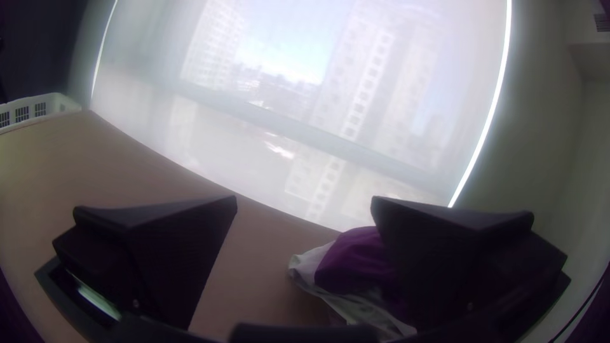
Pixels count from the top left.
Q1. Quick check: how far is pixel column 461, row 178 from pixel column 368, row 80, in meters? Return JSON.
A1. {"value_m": 0.523}

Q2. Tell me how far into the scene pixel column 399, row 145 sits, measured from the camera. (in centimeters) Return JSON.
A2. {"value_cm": 69.0}

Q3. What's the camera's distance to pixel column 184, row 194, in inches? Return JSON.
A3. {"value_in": 17.8}

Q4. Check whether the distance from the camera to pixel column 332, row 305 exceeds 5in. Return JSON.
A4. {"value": true}

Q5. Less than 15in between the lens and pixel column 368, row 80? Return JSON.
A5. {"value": false}

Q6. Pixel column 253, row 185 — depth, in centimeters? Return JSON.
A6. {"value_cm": 78.1}

